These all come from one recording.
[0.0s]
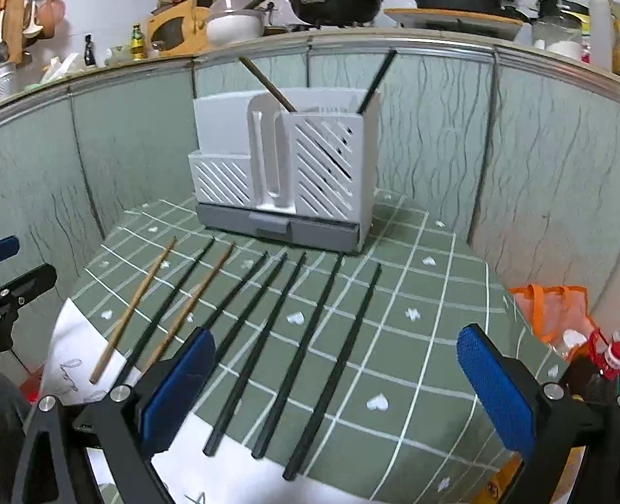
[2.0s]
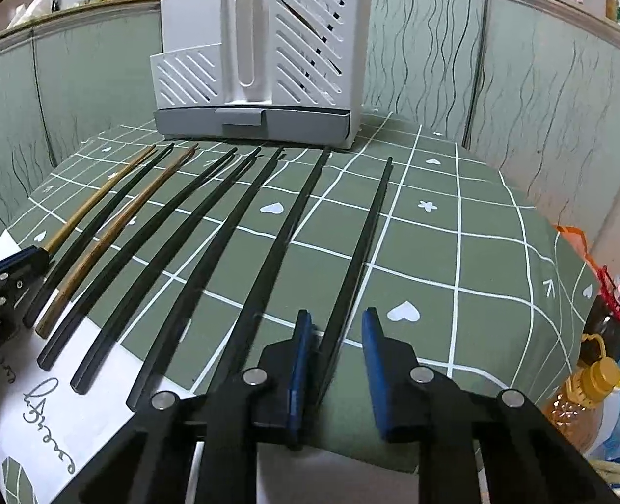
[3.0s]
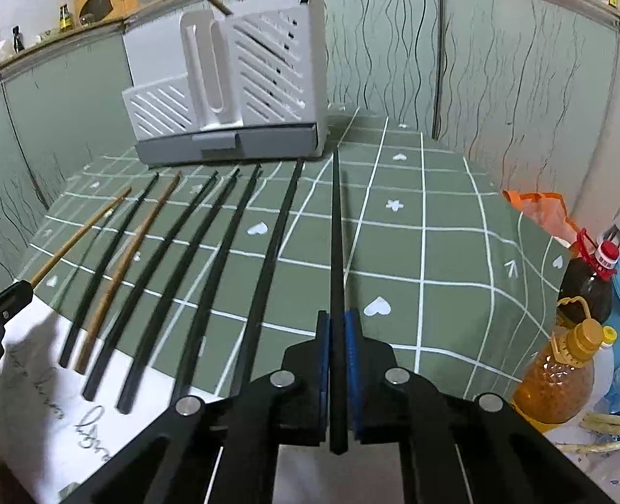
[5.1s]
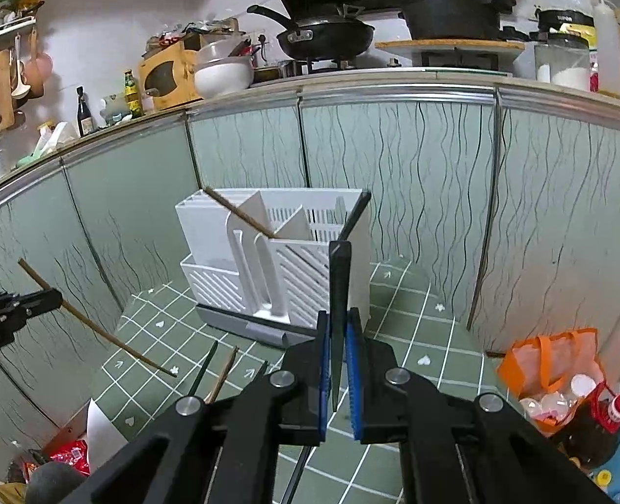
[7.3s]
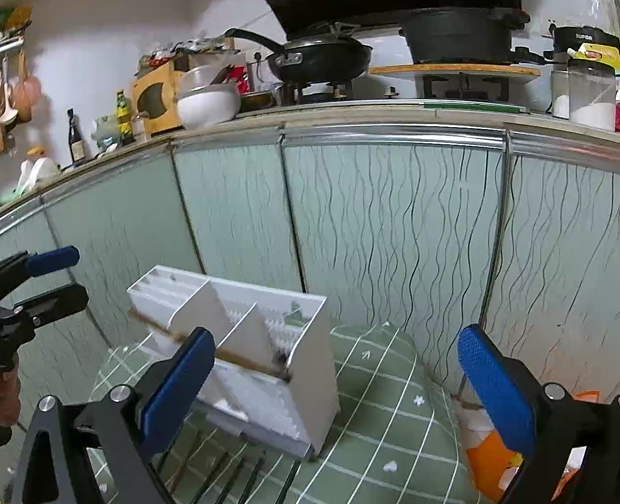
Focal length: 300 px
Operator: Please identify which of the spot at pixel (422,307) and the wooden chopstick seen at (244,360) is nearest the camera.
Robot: the wooden chopstick seen at (244,360)
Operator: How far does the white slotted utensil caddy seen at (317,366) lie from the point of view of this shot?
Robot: approximately 26.2 centimetres
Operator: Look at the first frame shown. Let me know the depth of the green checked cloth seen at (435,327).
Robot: approximately 25.2 centimetres
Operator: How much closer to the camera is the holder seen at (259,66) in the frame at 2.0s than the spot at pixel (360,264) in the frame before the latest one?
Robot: 6.8 centimetres
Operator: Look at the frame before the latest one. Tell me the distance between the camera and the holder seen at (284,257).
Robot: approximately 30.6 centimetres
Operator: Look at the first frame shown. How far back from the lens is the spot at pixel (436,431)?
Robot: approximately 17.2 centimetres
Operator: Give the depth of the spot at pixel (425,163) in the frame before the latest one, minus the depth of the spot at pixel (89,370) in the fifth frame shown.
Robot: -11.0 centimetres
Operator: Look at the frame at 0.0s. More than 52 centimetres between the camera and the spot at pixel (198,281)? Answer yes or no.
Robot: no
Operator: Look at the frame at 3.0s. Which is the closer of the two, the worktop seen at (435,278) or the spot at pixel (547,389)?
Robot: the worktop seen at (435,278)
